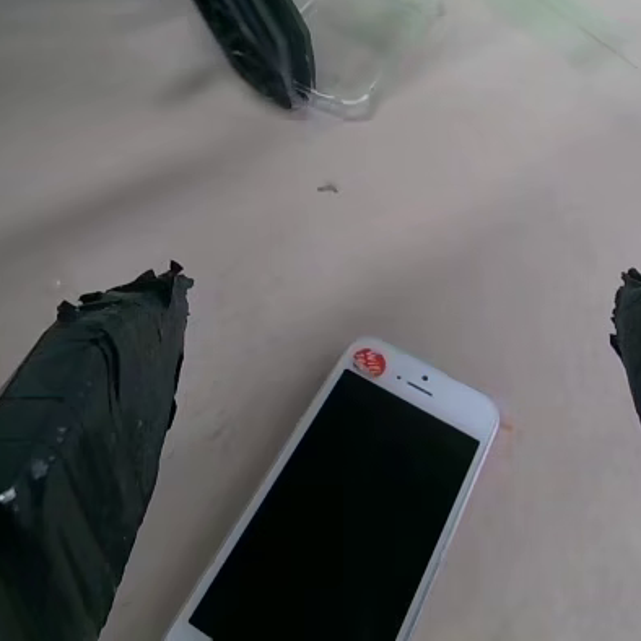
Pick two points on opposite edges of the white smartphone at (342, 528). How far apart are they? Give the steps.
Real span ≈ 5.5 cm
Endpoints: (265, 480), (430, 583)
Apparent span = √((430 − 265)² + (583 − 480)²) = 195 px
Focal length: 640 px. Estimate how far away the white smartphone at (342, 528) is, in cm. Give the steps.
Distance from the camera = focal length × real span ÷ apparent span = 640 × 5.5 ÷ 195 = 18.1 cm
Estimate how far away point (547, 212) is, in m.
0.276
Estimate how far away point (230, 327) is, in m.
0.226
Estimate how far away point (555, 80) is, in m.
0.337
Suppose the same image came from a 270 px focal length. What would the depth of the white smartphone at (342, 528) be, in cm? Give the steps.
Distance from the camera = focal length × real span ÷ apparent span = 270 × 5.5 ÷ 195 = 7.6 cm
